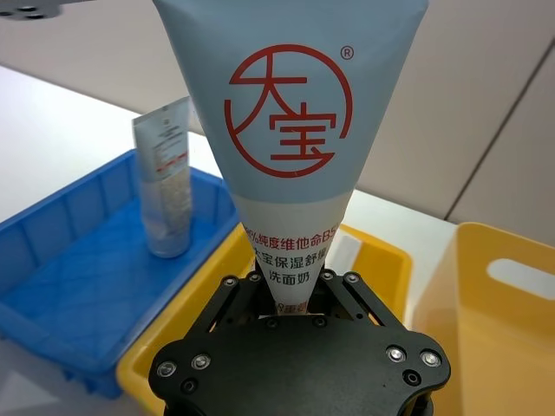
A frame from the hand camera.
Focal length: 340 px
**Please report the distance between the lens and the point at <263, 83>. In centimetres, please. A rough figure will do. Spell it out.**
nine centimetres

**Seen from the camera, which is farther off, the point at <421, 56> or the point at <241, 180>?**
the point at <421, 56>

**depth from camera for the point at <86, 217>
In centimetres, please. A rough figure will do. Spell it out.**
thirty-nine centimetres

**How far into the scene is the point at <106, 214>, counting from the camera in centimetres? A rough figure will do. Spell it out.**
forty-one centimetres

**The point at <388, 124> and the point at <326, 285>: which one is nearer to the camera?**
the point at <326, 285>

